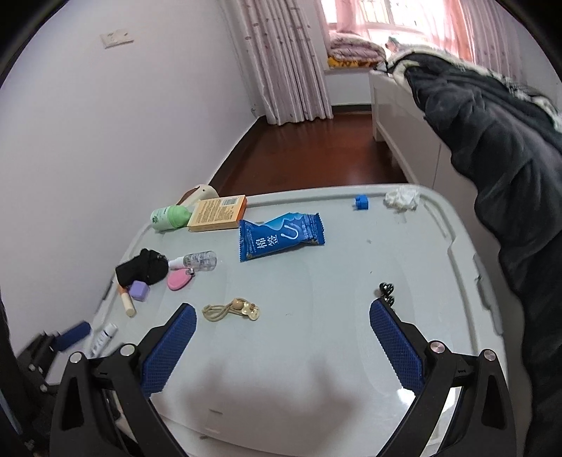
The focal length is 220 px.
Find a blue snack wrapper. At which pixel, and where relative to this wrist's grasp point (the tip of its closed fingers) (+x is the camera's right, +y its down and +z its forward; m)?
(281,236), offset (-0.004, -0.047, 0.161)

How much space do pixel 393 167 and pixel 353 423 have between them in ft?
3.85

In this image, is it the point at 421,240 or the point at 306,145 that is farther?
the point at 306,145

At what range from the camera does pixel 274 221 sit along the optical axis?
11.76 inches

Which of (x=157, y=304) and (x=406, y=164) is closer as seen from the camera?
(x=157, y=304)

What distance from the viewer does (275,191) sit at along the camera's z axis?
1090mm

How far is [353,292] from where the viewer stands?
0.24m

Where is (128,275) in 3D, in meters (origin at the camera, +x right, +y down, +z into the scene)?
(-0.275, 0.056, 0.310)

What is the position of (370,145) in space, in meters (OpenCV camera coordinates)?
(0.558, -0.630, 1.201)

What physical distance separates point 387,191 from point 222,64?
153.0 centimetres

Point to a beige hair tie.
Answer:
[232,308]

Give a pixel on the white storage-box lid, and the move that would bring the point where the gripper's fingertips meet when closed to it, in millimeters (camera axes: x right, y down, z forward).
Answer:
(315,352), offset (33, 77, 77)

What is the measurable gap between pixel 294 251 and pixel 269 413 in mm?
208

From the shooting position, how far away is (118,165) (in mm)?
538

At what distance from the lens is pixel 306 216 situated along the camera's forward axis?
29.8 cm

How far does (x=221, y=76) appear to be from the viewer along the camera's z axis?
3.623 feet

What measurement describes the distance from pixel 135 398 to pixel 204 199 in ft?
2.56

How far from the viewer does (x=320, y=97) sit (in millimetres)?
1483

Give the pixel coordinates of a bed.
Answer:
(474,122)

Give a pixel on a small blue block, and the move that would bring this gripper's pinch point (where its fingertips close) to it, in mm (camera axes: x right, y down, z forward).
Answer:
[361, 203], offset (119, -99, 181)

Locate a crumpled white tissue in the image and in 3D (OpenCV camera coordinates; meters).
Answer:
(402, 199), at (0.181, -0.069, 0.288)

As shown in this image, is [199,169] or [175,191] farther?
[199,169]

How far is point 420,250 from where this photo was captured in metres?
0.25
